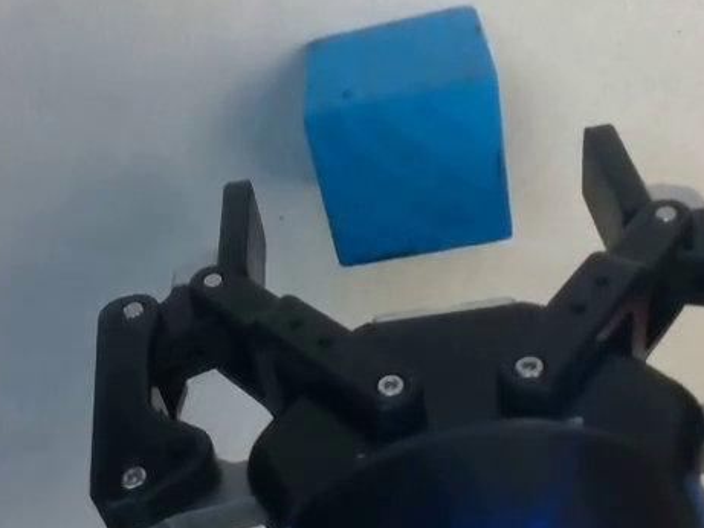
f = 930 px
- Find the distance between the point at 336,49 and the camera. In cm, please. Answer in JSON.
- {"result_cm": 26.7}
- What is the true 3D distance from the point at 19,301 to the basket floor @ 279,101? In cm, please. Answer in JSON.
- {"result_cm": null}
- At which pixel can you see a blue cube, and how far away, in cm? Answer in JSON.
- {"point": [406, 133], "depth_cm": 23.8}
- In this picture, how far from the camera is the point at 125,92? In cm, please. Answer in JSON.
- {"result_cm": 28.9}
